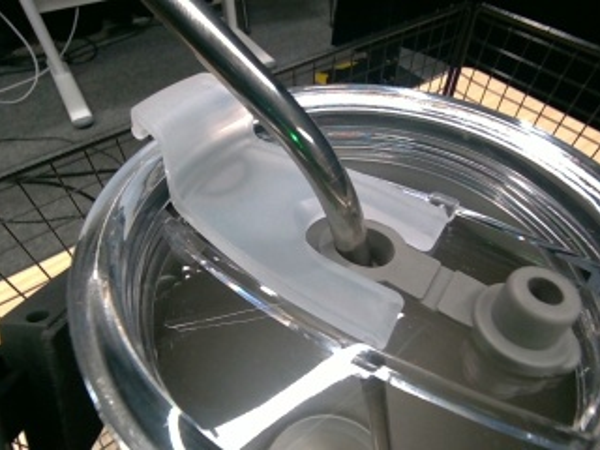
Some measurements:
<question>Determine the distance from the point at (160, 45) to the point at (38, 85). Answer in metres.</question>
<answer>0.533 m.</answer>
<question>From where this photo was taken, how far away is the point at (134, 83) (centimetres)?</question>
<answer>169.0 cm.</answer>
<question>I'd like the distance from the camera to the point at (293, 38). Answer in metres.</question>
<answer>1.990 m.</answer>
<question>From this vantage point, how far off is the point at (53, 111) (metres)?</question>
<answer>1.549 m.</answer>
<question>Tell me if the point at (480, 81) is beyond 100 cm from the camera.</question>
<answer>No.</answer>
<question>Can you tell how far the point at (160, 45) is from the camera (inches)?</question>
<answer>74.4 in.</answer>
